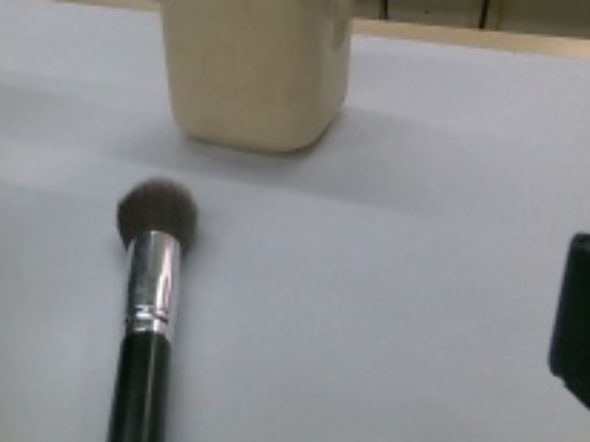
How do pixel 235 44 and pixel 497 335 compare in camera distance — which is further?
pixel 235 44

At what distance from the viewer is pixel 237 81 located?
294mm

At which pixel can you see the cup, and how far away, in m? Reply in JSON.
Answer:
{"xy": [255, 18], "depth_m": 0.273}

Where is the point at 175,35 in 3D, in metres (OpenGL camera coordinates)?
(-0.058, 0.090, -0.293)

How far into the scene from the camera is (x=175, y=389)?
0.643ft

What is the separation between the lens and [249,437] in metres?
0.183

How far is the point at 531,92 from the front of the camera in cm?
38.1

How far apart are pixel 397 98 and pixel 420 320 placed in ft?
0.609

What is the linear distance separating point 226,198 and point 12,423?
0.140m

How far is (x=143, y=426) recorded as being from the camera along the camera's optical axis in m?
0.168

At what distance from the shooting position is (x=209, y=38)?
0.287m

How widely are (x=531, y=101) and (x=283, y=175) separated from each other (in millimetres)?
159

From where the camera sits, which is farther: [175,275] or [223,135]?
[223,135]

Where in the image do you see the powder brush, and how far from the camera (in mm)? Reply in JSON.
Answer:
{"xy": [143, 355], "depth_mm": 187}

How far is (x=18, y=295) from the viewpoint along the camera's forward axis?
0.752ft

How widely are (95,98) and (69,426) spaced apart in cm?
25.1

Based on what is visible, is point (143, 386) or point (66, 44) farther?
point (66, 44)

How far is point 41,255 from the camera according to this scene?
0.249 m

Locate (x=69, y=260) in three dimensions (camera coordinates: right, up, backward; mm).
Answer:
(-94, -17, -247)
